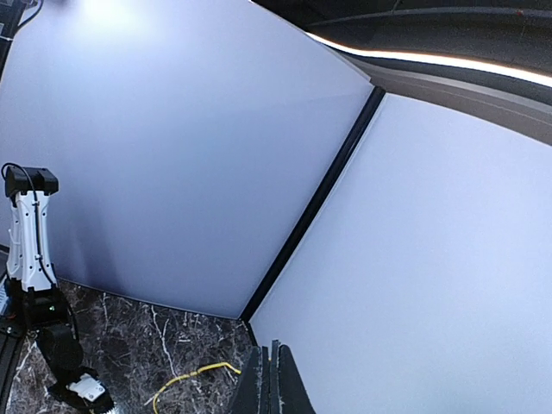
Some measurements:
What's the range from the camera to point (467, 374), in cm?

The camera is 39.0 centimeters from point (467, 374).

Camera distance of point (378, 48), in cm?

301.7 centimeters, roughly.

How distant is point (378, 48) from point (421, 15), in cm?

My estimate is 85.0 centimeters.

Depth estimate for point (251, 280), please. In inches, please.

The camera is 40.9 inches from point (251, 280).

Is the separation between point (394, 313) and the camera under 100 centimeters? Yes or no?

yes

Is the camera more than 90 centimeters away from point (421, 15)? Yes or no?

yes

